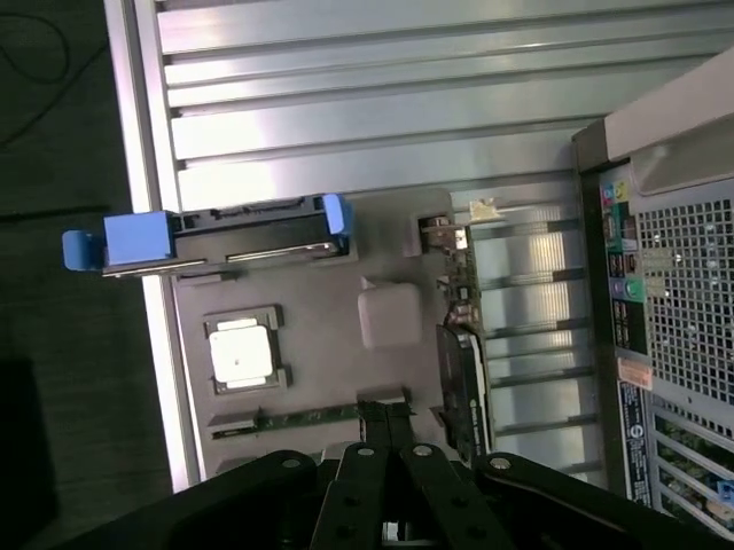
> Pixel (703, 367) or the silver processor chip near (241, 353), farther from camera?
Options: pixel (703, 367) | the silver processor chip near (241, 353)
the silver processor chip near (241, 353)
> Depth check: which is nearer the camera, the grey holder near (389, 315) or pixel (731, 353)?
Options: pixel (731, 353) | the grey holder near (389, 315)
the grey holder near (389, 315)
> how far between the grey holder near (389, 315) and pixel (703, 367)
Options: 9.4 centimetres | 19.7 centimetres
19.7 centimetres
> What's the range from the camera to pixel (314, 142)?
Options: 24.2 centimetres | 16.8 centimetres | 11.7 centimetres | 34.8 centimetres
34.8 centimetres
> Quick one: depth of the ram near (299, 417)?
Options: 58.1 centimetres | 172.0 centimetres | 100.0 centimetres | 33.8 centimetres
33.8 centimetres
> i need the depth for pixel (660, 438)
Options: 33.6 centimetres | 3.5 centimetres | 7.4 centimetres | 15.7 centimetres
33.6 centimetres
